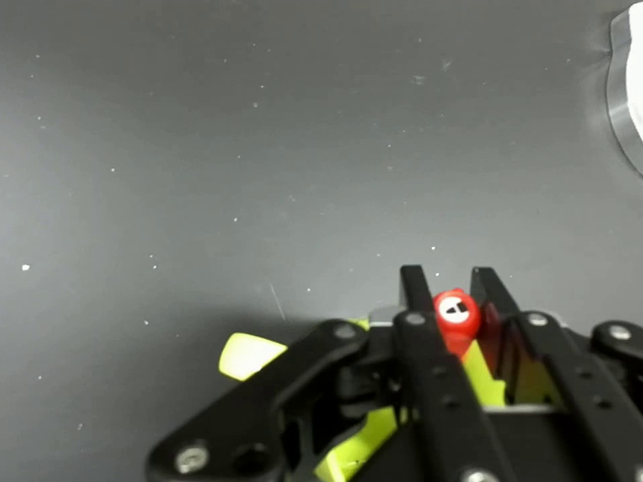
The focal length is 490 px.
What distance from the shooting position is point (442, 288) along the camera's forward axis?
312mm

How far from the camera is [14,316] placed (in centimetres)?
24.2

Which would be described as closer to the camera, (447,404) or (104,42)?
(447,404)

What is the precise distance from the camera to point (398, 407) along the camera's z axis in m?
0.117

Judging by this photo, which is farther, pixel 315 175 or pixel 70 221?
pixel 315 175

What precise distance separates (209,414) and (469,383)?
1.96 inches

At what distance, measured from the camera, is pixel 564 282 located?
34.3cm

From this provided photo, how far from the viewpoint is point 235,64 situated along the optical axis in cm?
29.6

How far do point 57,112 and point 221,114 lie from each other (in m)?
0.081

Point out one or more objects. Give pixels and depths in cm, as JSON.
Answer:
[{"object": "red marker", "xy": [455, 314], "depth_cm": 15.0}]

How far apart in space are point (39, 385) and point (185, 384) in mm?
64

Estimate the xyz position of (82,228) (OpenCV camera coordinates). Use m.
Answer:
(-0.119, -0.006, 0.257)

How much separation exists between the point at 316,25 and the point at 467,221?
0.161 metres

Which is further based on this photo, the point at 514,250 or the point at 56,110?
the point at 514,250

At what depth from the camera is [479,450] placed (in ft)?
0.238

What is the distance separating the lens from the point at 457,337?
0.485ft

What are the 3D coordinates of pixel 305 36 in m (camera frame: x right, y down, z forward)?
(-0.009, -0.129, 0.313)

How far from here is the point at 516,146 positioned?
35.0 centimetres
